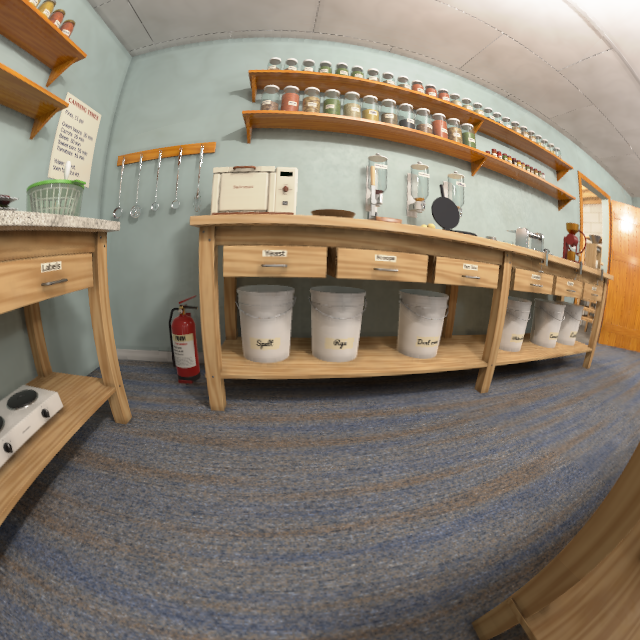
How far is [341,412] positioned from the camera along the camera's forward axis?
1.290m

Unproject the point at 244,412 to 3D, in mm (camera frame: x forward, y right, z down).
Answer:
(1239, -366, 448)

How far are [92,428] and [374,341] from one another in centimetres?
171.0

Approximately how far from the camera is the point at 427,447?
100.8cm

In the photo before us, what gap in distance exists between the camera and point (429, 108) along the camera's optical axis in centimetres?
146.3

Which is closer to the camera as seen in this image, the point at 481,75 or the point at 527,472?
the point at 527,472

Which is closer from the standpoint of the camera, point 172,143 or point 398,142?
point 172,143

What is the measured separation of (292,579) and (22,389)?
1.219 meters

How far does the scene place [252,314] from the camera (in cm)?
128.7

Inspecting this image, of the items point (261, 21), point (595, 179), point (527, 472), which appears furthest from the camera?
point (595, 179)

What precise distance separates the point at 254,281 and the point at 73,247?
113.1cm

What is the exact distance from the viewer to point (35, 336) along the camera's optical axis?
816 millimetres

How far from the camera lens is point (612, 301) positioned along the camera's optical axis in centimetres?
218.5

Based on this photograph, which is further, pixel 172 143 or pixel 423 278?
pixel 172 143

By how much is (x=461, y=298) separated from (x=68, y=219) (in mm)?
2344

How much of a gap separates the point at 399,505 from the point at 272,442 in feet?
1.847

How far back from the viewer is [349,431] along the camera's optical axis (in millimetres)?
1137

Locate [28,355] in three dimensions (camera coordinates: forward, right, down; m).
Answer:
(0.814, -1.493, 0.182)

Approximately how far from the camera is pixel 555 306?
158.7cm

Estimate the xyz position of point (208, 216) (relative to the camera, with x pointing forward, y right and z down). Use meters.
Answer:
(0.962, -0.439, -0.407)

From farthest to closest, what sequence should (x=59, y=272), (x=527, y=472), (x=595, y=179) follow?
(x=595, y=179), (x=527, y=472), (x=59, y=272)

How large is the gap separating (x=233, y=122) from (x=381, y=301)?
1.599 m

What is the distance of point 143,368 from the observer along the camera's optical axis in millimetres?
1577
